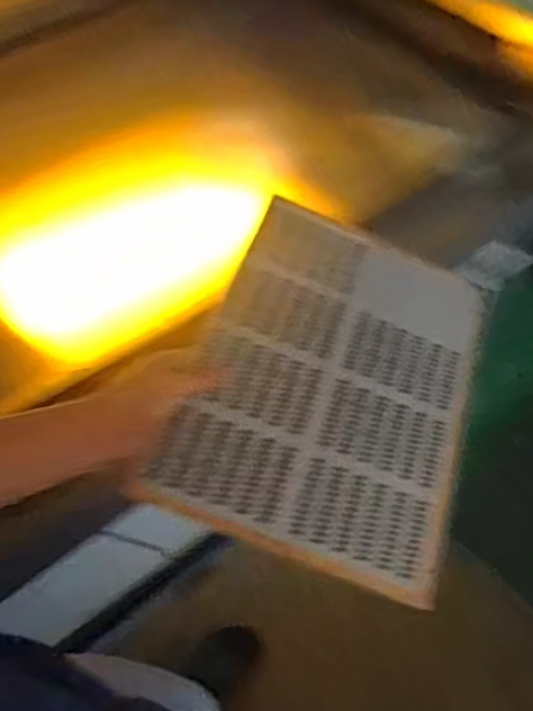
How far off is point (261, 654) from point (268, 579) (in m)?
0.140

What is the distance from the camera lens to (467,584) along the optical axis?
1369 mm

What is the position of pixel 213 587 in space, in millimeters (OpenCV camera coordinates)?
(-105, 458, 1375)

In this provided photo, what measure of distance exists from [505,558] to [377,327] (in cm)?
132.6

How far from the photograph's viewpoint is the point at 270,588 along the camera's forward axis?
138.2cm

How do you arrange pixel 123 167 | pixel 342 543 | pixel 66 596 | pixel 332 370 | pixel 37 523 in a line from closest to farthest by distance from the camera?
pixel 342 543 → pixel 332 370 → pixel 37 523 → pixel 66 596 → pixel 123 167

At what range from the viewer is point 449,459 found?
646 millimetres

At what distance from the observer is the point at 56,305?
1.461m

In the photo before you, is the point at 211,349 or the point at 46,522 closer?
the point at 211,349

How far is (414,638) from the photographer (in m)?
1.359

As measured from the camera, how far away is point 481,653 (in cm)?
131.6

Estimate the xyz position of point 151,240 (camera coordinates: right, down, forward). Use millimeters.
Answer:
(-235, -236, 1424)

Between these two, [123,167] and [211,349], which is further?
[123,167]

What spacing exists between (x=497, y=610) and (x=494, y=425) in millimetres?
649

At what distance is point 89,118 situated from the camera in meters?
1.194

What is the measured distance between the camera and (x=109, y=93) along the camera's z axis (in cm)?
114.8

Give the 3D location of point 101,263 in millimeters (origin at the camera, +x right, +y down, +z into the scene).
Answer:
(-339, -189, 1439)

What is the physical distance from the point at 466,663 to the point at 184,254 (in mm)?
978

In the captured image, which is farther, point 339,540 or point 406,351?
point 406,351

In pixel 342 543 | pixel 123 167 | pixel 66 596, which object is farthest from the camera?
pixel 123 167

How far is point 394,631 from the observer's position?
1.363 meters

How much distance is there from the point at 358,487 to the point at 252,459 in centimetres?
9.7

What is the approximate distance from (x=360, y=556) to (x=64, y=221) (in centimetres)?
102.7
